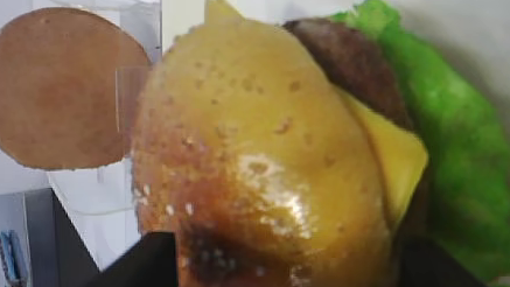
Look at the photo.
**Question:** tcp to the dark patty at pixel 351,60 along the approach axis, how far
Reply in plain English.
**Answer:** In the gripper's forward direction, the gap from the tips to the dark patty at pixel 351,60 measures 3.0 centimeters.

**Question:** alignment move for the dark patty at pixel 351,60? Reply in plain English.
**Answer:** To center the dark patty at pixel 351,60 on the tool axis, the gripper moves 1.4 centimeters right and 3.8 centimeters up.

